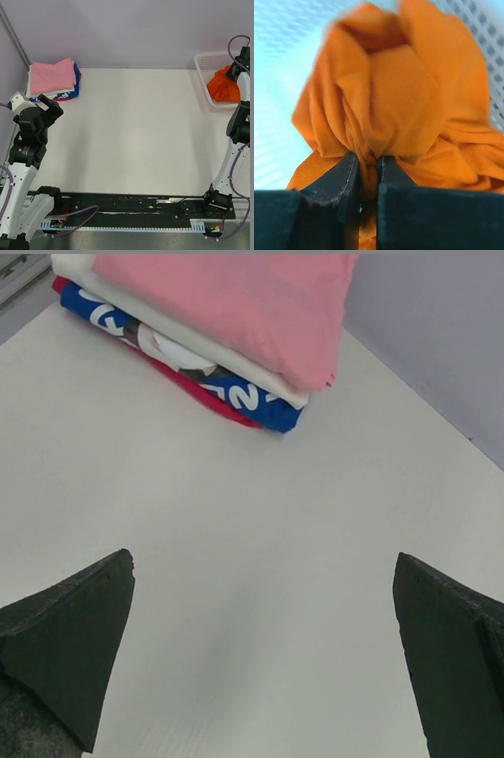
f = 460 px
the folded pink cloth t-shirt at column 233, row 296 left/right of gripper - left
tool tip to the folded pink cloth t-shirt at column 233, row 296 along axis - 12 inches
